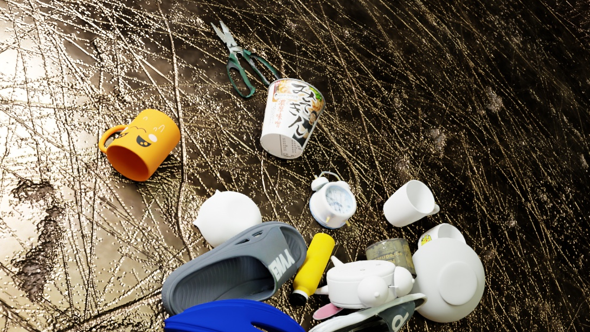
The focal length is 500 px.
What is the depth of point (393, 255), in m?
0.952
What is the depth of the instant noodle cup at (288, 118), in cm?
100.5
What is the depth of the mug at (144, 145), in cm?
82.4
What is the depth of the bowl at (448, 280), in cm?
101.9
